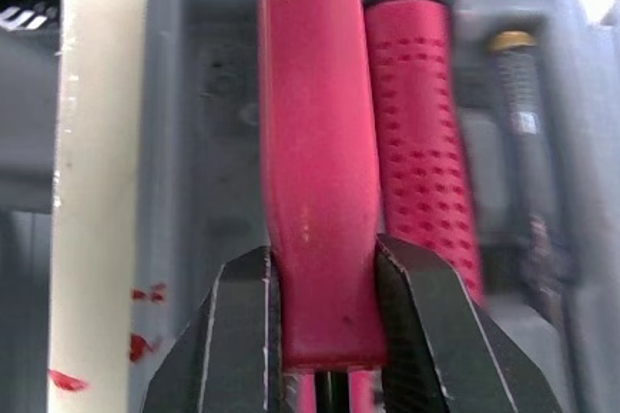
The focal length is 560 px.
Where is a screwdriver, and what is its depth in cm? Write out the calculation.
Position in the image: (318, 148)
Edge pixels: (272, 250), (373, 242)
Apparent size = √((373 − 272)² + (250 − 242)²) = 101 px
Physical size ≈ 1.6 cm
Distance = focal length × physical size ÷ apparent size = 560 × 1.6 ÷ 101 = 8.9 cm
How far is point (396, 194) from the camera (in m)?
0.139
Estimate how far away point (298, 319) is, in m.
0.083
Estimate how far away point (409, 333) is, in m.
0.070
